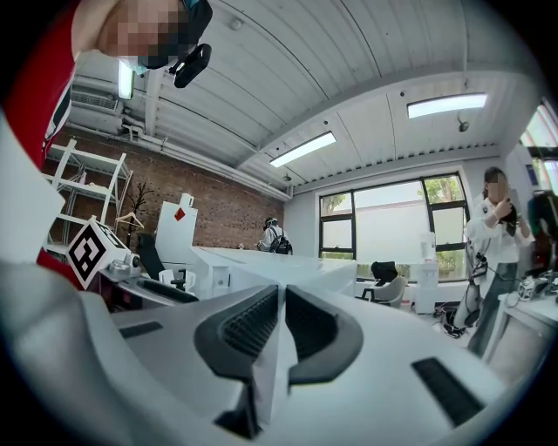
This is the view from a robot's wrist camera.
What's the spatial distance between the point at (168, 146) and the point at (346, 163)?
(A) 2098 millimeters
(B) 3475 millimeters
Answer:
(B) 3475 millimeters
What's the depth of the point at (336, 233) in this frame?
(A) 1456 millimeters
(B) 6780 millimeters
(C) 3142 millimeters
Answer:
(C) 3142 millimeters
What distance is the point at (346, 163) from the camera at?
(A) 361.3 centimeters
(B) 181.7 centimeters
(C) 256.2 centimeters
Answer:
(C) 256.2 centimeters
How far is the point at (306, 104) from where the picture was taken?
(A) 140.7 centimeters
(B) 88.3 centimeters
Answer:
(A) 140.7 centimeters
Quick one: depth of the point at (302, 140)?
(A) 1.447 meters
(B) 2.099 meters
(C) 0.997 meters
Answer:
(B) 2.099 meters
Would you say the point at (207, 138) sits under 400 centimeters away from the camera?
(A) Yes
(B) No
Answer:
(A) Yes
